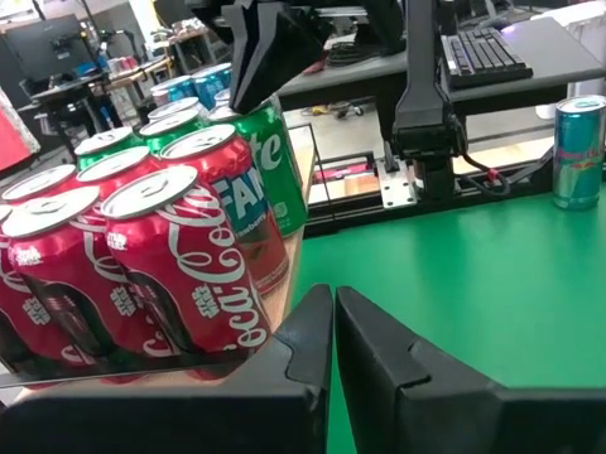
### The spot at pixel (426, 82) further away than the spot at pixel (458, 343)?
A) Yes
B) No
A

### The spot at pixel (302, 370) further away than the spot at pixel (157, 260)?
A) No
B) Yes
A

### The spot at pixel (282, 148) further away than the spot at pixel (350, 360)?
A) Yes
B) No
A

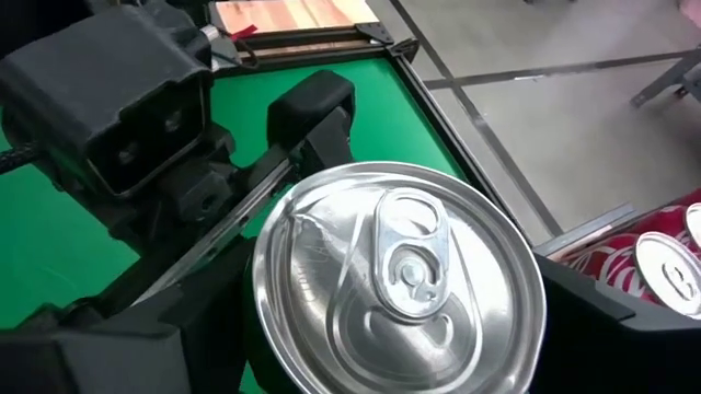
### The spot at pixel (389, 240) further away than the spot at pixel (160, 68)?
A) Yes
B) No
B

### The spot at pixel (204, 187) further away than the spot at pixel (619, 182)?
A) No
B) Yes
A

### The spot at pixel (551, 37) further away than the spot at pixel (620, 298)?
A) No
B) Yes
B

